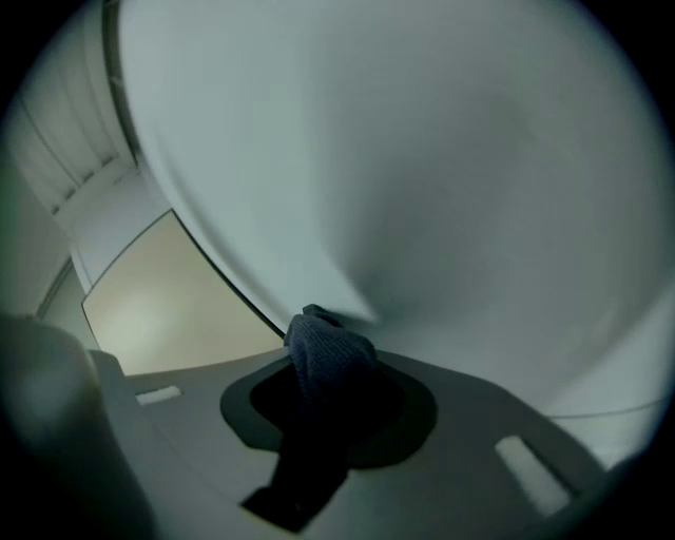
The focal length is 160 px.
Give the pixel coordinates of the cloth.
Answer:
(327, 354)

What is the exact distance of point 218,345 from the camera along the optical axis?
675 mm

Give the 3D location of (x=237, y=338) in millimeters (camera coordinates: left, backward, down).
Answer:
(512, -722, 384)

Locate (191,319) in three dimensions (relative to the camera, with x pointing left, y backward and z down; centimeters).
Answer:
(76.5, -65.4, 28.7)

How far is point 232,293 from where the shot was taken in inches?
30.57

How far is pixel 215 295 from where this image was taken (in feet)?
2.425

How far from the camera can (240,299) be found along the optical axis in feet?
2.574

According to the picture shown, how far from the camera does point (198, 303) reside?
2.273ft

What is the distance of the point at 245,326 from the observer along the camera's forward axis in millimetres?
754

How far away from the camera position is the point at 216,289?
2.458ft

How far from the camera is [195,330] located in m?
0.647
